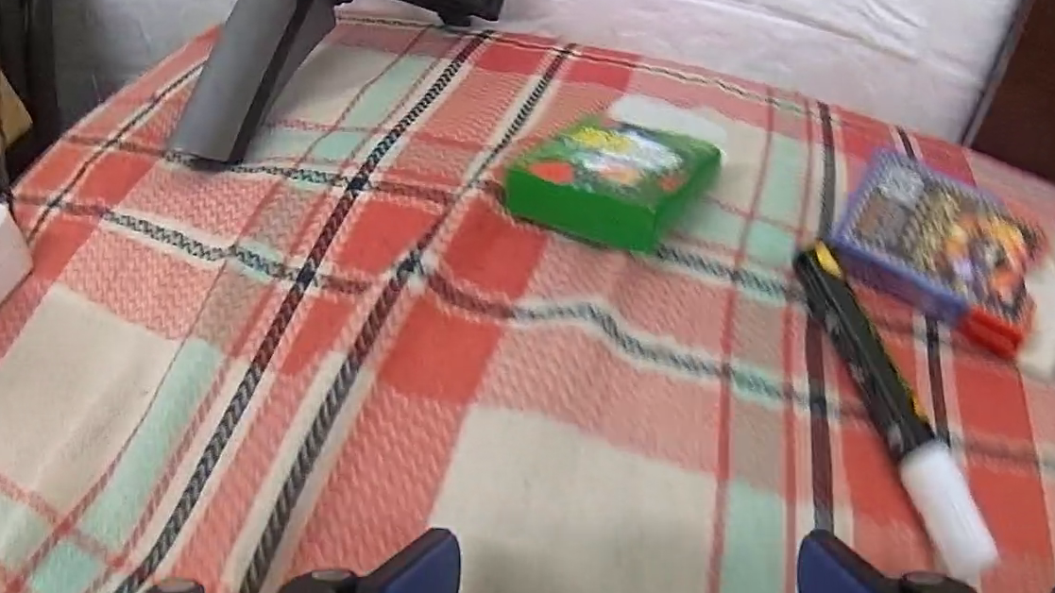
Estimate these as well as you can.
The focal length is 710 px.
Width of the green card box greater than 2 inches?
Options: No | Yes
Yes
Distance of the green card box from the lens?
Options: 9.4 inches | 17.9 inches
9.4 inches
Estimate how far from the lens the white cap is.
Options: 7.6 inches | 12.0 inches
7.6 inches
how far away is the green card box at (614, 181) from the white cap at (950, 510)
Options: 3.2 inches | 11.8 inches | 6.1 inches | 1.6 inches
6.1 inches
